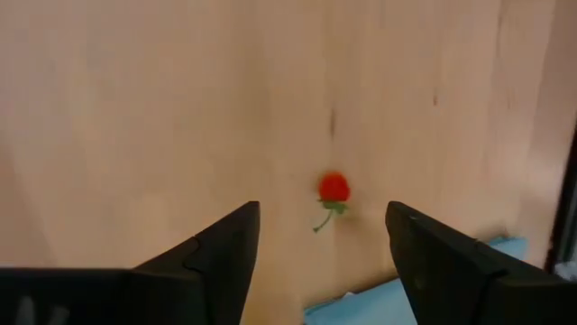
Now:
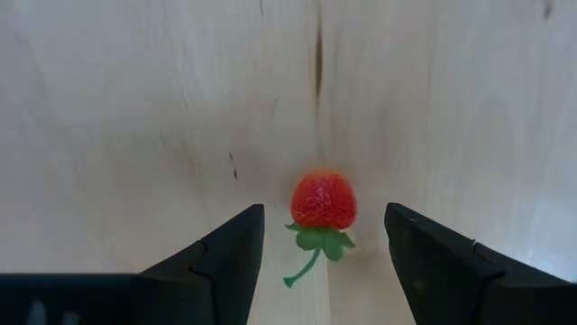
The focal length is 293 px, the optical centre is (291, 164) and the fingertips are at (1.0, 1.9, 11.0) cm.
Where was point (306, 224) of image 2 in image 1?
[327, 196]
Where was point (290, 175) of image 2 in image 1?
[316, 172]
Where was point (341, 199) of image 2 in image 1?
[343, 187]
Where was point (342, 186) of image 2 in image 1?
[343, 181]
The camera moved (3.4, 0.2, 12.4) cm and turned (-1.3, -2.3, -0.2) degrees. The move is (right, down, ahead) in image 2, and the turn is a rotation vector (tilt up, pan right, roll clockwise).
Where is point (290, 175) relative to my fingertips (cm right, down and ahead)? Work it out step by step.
Same point in image 1: (316, 172)
Lens distortion: small
With the camera's turn undone = (316, 172) rotated by (1.3, 2.3, 0.2) degrees = (328, 165)
Shift in x = 328 - 290 = 38 px
Pixels from centre = 328 - 291 = 37 px
Depth = (focal length * move right - pixels from centre * move ahead) / shift = (293 * 3.4 - 37 * 12.4) / 38 = (996.2 - 458.8) / 38 = 537.4 / 38 = 14.1 cm
Right of the camera = (x - centre x) * depth / focal length = (290 - 291) * 14.1 / 293 = 0.0 cm
Down from the camera = (y - centre y) * depth / focal length = (175 - 164) * 14.1 / 293 = 0.5 cm
Offset = (right, down, depth) - fingertips = (0.0, 0.5, 14.1) - (1.0, 1.9, 11.0) = (-1.0, -1.4, 3.1) cm
Between the fingers? no
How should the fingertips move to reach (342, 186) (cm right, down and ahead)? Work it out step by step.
Same point in image 1: (343, 181)
Lens distortion: small, but there's too little parallax to triangulate reliably
Depth by eye ~ 12.4 cm
Right of the camera = (x - centre x) * depth / focal length = (342 - 291) * 12.4 / 293 = 2.2 cm
Down from the camera = (y - centre y) * depth / focal length = (186 - 164) * 12.4 / 293 = 0.9 cm
Offset = (right, down, depth) - fingertips = (2.2, 0.9, 12.4) - (1.0, 1.9, 11.0) = (1.2, -1.0, 1.4) cm
Between the fingers? no
